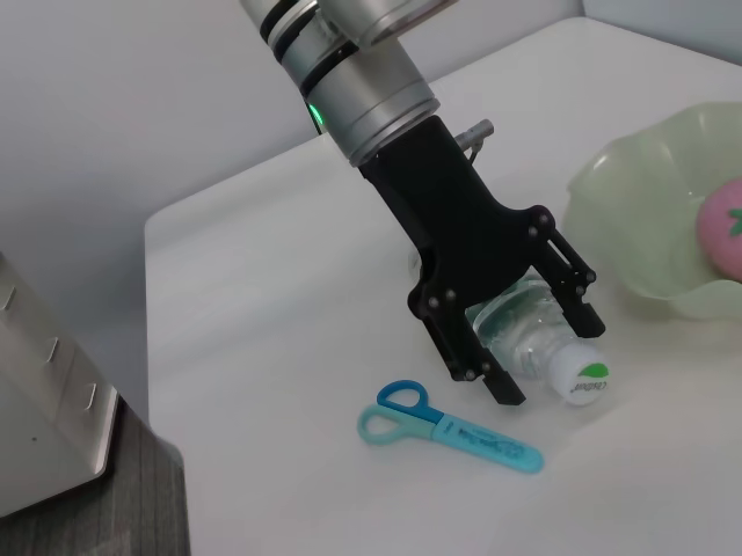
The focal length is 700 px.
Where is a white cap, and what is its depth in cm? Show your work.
Pixel: (577, 370)
Edges: (559, 392), (599, 352)
Size in the image = √((599 − 559)² + (392 − 352)²) = 57 px
Actual size ≈ 3.1 cm
Distance from the camera = focal length × actual size / size in the image = 700 × 3.1 / 57 = 38.1 cm
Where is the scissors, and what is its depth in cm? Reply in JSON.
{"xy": [423, 422], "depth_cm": 43.1}
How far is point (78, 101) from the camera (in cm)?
76.9
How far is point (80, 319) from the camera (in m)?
0.90
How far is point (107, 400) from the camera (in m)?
1.82
